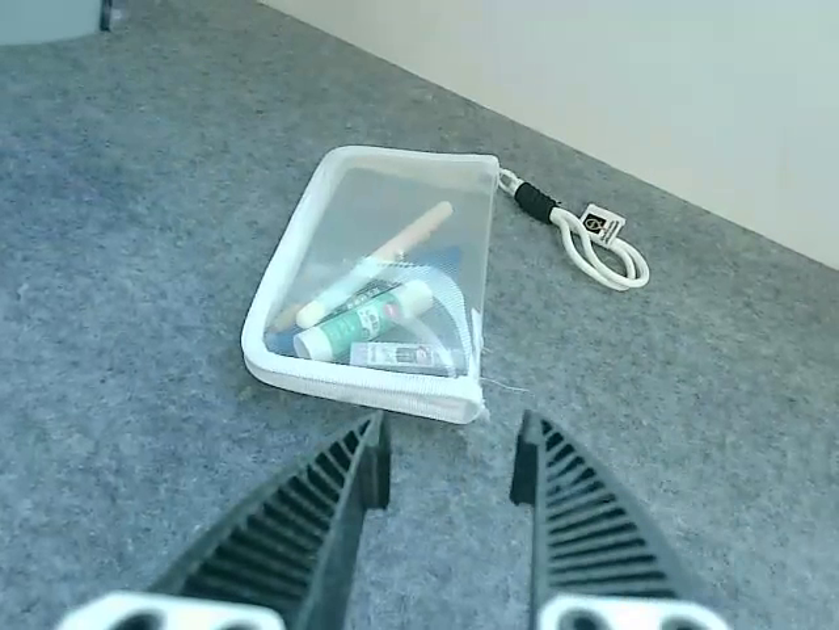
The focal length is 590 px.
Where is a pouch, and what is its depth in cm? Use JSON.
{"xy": [382, 197], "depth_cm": 42.6}
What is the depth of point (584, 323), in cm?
37.4
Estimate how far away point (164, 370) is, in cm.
30.2
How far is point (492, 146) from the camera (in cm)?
49.9
